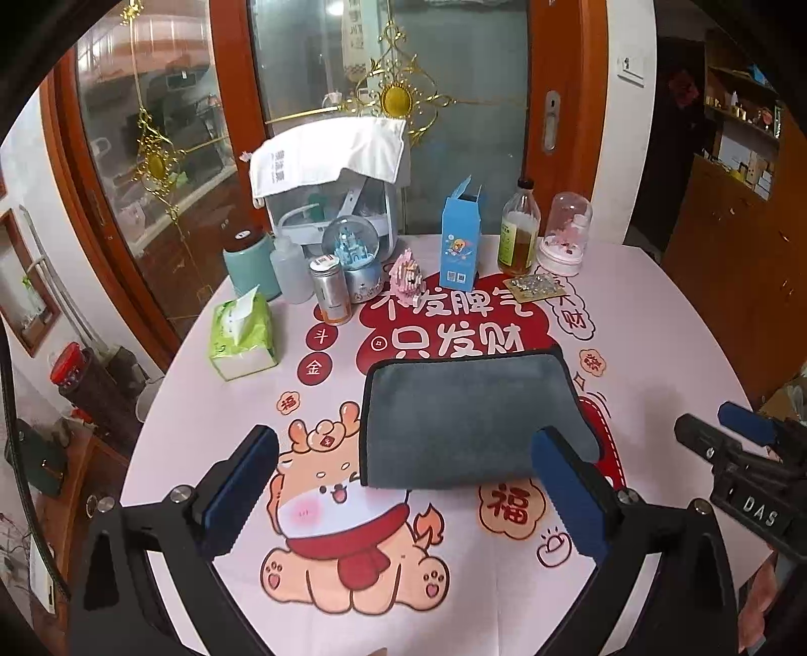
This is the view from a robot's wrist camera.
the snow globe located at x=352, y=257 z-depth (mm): 513
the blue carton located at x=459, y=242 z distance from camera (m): 0.495
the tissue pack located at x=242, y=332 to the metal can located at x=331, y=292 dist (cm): 15.2
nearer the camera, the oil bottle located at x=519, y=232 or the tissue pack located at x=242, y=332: tissue pack
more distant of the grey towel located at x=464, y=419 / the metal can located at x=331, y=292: metal can
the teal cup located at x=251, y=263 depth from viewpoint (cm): 51.0
